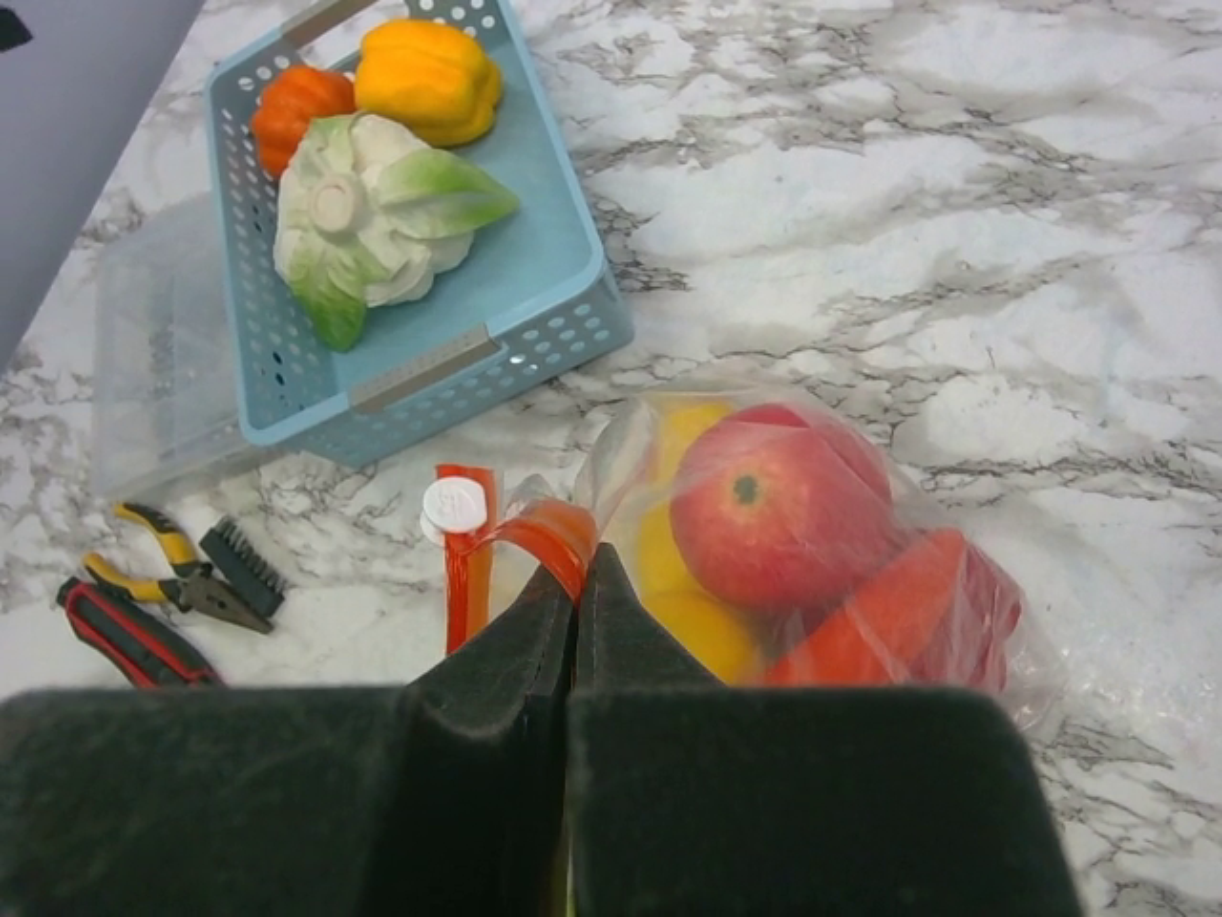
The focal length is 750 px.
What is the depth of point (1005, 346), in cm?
35.7
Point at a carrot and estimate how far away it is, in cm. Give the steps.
Location: (867, 644)
Edges: (851, 594), (913, 662)
Size in pixels = sqrt((913 - 851)^2 + (662 - 594)^2) = 92 px
Actual size: about 3.1 cm
Distance from the camera = focal length * actual size / size in pixels = 750 * 3.1 / 92 = 25.3 cm
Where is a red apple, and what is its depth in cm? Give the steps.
Location: (783, 520)
Edges: (759, 405), (802, 607)
Size in pixels = sqrt((802 - 759)^2 + (607 - 405)^2) = 207 px
Actual size: about 7.3 cm
Distance from the camera = focal length * actual size / size in pixels = 750 * 7.3 / 207 = 26.4 cm
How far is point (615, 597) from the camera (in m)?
0.113
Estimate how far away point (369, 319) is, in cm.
48.5
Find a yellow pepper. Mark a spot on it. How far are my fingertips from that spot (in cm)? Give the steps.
Where the fingertips would meet: at (585, 562), depth: about 14.9 cm
Yellow pepper: at (426, 75), depth: about 45.4 cm
Ahead = object depth - fingertip depth = 45.4 - 14.9 = 30.5 cm
Right of the fingertips: about -11.0 cm
Down from the fingertips: about -25.6 cm
Distance = sqrt(ahead^2 + right^2 + down^2) = sqrt(30.5^2 + (-11.0)^2 + (-25.6)^2) = 41.3 cm
